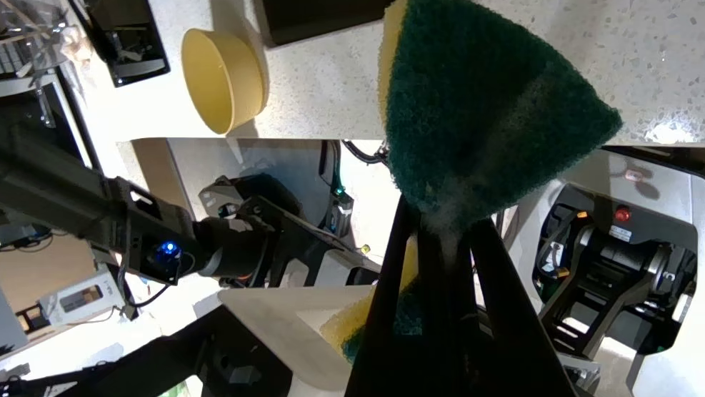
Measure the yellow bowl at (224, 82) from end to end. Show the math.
Physical size ≈ 10.2 cm
Opposite edges: (210, 32), (237, 126)
Apparent size = sqrt((237 - 210)^2 + (126 - 32)^2) = 98 px
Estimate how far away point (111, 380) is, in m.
0.290
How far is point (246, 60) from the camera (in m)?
0.508
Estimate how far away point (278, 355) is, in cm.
29.9
